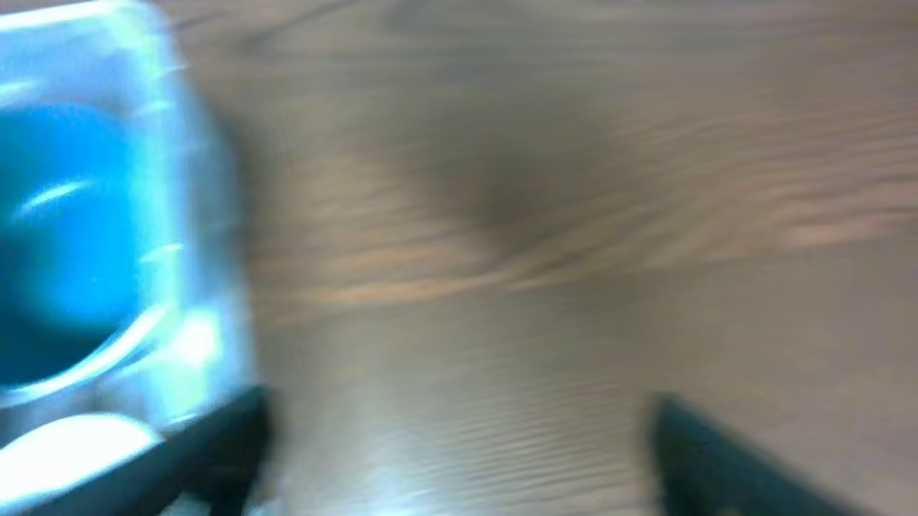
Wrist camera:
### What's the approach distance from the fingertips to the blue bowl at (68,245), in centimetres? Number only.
25.0

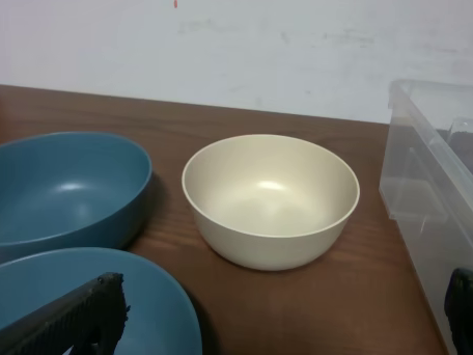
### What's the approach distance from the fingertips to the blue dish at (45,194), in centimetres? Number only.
23.7

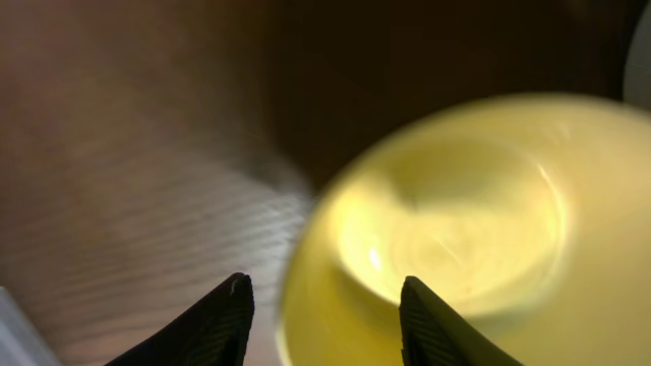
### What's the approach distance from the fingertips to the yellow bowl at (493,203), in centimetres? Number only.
2.6

